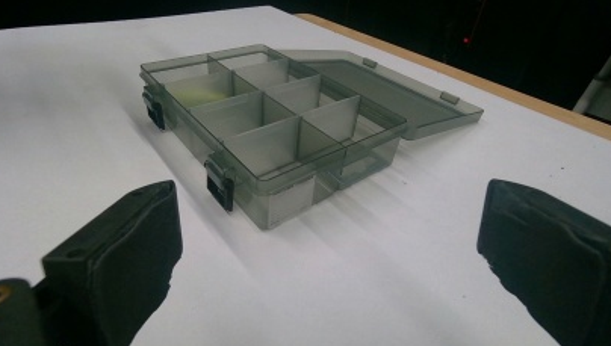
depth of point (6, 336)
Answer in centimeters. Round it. 4 cm
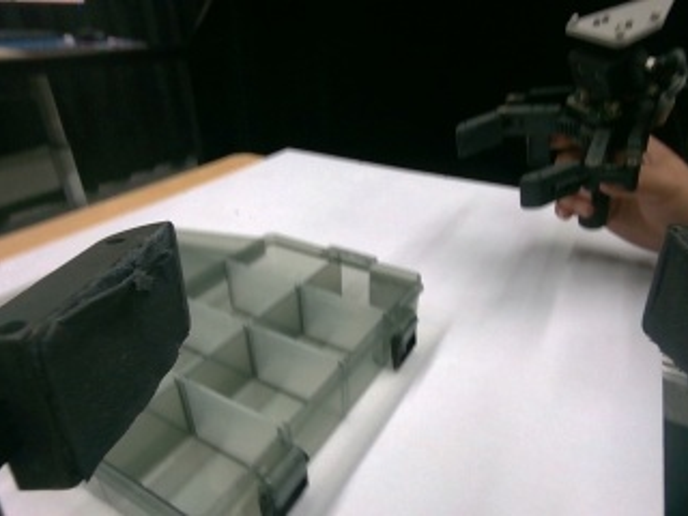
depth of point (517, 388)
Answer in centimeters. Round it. 27 cm
